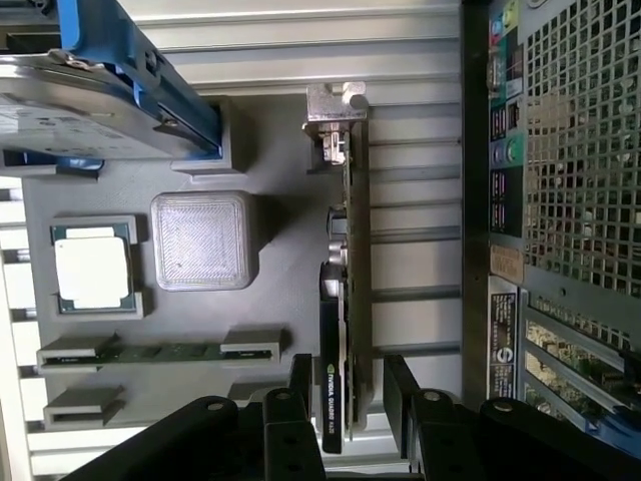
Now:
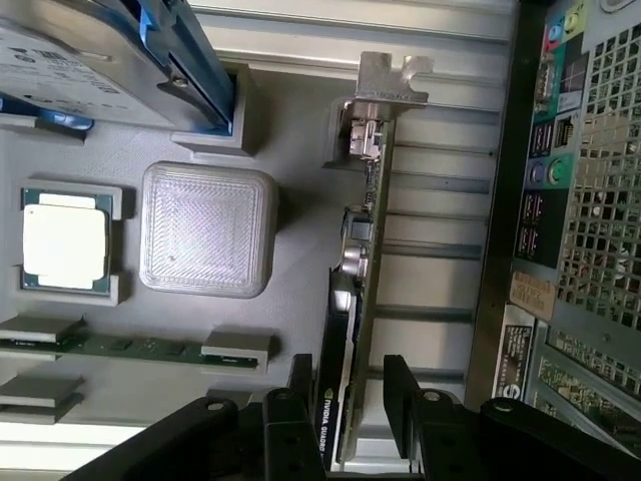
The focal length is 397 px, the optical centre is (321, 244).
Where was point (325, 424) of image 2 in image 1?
[331, 395]
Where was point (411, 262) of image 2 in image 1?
[399, 248]
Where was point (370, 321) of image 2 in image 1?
[365, 304]
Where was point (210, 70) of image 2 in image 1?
[195, 109]
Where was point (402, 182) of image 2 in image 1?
[381, 178]
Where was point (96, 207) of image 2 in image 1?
[115, 235]
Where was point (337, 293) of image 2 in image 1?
[327, 282]
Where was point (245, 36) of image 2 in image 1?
[225, 67]
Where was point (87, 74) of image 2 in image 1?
[96, 127]
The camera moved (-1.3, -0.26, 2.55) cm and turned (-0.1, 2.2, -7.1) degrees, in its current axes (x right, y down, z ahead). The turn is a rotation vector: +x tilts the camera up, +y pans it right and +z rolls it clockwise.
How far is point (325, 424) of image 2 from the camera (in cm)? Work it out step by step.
Match in image 1: (331, 395)
Lens distortion: small
Corrected for the turn = (331, 395) rotated by (0.1, -2.2, 7.1) degrees = (297, 393)
Disparity in y = 393 - 424 = -31 px
Pixels from centre = 393 - 244 = 149 px
Depth = (focal length · move down - pixels from centre · move ahead) / disparity = (397 · (-0.26) - 149 · 2.55) / (-31) = (-103.22 - 379.95) / (-31) = -483.17 / (-31) = 15.6 cm
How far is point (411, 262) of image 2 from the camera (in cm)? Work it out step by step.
Match in image 1: (399, 248)
Lens distortion: small
Corrected for the turn = (399, 248) rotated by (0.1, -2.2, 7.1) degrees = (382, 256)
Disparity in x = 382 - 411 = -29 px
Pixels from centre = 382 - 321 = 61 px
Depth = (focal length · move right - pixels from centre · move ahead) / disparity = (397 · (-1.3) - 61 · 2.55) / (-29) = (-516.1 - 155.55) / (-29) = -671.65 / (-29) = 23.2 cm
